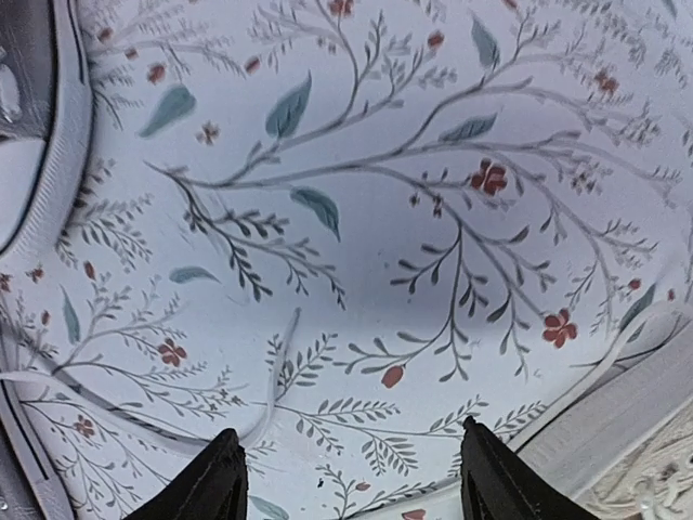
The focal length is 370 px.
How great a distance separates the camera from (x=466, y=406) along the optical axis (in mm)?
150

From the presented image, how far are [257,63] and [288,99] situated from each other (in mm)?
25

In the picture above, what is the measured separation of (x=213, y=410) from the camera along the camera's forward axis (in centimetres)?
15.6

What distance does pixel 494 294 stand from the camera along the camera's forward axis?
0.148m

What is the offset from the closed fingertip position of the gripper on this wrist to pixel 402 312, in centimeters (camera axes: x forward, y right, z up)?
(5.7, 2.1, 3.0)

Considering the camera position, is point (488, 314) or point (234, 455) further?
point (488, 314)

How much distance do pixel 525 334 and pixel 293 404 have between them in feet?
0.352

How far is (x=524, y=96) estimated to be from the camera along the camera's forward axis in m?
0.145

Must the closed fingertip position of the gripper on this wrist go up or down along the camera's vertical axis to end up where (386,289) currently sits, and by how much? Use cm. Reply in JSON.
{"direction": "up", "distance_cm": 3.9}

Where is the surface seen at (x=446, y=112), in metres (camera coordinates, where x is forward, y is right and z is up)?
(0.147, 0.042, 0.062)

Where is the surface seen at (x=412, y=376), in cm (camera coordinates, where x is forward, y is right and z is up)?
(15.1, 2.7, -5.1)

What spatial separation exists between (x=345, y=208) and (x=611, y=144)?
0.134m

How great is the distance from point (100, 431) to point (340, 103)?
0.704 ft

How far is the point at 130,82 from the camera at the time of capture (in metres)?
0.153

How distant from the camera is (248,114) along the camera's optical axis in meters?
0.151

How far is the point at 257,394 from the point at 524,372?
0.398ft

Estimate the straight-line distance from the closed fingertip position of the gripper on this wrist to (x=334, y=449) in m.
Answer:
0.071

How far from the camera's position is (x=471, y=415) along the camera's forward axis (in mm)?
150

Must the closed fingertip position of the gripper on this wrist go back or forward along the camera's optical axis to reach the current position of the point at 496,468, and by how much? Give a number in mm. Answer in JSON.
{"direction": "back", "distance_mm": 24}

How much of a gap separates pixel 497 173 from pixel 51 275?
9.19 inches

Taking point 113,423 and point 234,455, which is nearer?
point 234,455

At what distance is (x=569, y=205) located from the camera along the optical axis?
14.5 cm

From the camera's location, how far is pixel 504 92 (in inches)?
5.71

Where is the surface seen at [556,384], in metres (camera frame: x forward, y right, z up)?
(0.148, 0.098, -0.060)
